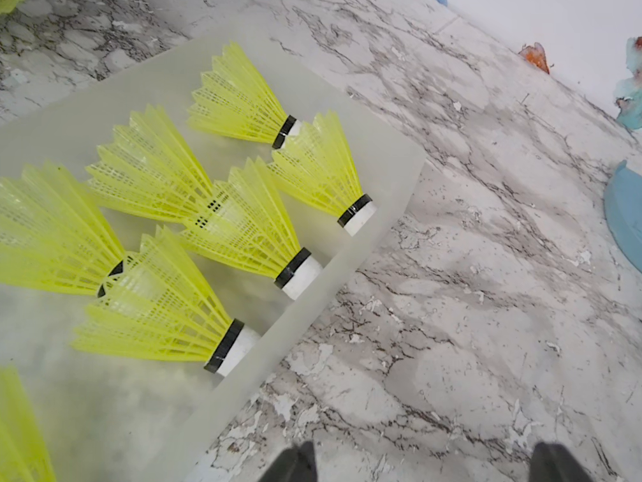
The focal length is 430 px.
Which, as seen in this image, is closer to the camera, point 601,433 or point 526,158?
point 601,433

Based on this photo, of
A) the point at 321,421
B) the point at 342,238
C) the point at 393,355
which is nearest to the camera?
the point at 321,421

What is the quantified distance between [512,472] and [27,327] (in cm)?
26.7

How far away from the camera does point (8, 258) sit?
0.700ft

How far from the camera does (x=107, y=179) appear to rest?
0.790 ft

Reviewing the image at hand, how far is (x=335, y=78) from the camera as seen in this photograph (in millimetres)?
389

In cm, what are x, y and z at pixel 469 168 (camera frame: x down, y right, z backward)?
(-5.9, 13.0, -35.2)

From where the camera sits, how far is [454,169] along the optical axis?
0.348 m

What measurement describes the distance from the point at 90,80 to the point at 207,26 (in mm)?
108

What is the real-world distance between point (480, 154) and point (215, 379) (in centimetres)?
26.8

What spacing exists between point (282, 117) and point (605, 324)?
274 millimetres

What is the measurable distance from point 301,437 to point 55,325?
5.39 inches

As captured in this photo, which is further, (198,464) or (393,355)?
(393,355)

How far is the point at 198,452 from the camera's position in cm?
22.1

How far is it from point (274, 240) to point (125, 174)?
0.078 m

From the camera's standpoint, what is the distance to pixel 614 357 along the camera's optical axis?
27.3 centimetres

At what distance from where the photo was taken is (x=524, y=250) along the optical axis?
1.025 feet

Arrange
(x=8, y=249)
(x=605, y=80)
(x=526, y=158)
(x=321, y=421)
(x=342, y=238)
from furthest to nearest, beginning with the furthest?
(x=605, y=80), (x=526, y=158), (x=342, y=238), (x=321, y=421), (x=8, y=249)

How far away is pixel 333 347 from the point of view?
260 mm

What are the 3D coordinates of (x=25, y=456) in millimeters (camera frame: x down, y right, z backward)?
(74, -105, -187)

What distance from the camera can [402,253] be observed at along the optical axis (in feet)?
0.985

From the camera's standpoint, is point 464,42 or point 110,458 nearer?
point 110,458

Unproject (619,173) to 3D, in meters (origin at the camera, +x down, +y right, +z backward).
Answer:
(-0.062, 0.291, -0.366)
